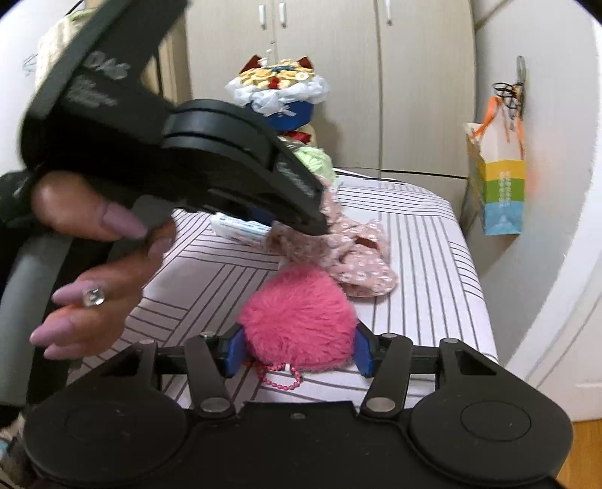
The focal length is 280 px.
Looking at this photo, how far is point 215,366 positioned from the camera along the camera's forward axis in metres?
0.076

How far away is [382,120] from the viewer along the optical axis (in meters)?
0.847

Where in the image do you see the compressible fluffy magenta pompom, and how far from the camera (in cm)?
(298, 320), 12.5 cm

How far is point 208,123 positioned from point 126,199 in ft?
0.156

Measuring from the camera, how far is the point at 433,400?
0.052 metres

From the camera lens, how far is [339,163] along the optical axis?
97.0 cm

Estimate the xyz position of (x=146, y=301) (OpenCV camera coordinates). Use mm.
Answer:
(-119, 32, 195)

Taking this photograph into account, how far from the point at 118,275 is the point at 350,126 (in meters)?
0.956

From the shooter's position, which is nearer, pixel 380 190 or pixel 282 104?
pixel 380 190

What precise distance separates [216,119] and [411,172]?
99.7cm

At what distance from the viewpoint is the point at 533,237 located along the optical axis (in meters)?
0.444

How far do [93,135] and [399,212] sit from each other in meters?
0.311

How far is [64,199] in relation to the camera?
0.066 m

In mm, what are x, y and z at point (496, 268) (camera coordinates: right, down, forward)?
(559, 23, 645)

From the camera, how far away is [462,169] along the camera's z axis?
2.853 feet

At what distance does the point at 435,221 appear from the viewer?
287 mm

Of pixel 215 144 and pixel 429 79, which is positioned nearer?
pixel 215 144

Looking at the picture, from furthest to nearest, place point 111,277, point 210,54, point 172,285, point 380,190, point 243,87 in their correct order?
point 210,54
point 243,87
point 380,190
point 172,285
point 111,277
